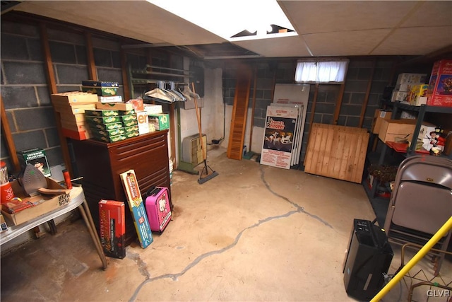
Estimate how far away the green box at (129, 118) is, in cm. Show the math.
Opposite edges: (121, 119), (136, 116)
True span ≈ 14.5 cm
Apparent span = √((136 − 121)² + (119 − 116)²) = 15 px
Focal length ≈ 210 px
Depth = focal length × true span / apparent span = 210 × 14.5 / 15 = 203.0 cm
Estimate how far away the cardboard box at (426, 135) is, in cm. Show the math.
Opposite edges: (429, 123), (423, 149)
True span ≈ 26.8 cm
Apparent span = √((429 − 423)² + (149 − 123)²) = 27 px
Depth = focal length × true span / apparent span = 210 × 26.8 / 27 = 208.4 cm
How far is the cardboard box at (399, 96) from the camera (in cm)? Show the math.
Opposite edges: (391, 96), (406, 96)
True span ≈ 19.8 cm
Apparent span = 406 − 391 = 15 px
Depth = focal length × true span / apparent span = 210 × 19.8 / 15 = 277.2 cm
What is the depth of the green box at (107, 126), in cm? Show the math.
Opposite edges: (88, 127), (122, 125)
True span ≈ 30.0 cm
Apparent span = √((122 − 88)² + (127 − 125)²) = 34 px
Depth = focal length × true span / apparent span = 210 × 30.0 / 34 = 185.3 cm
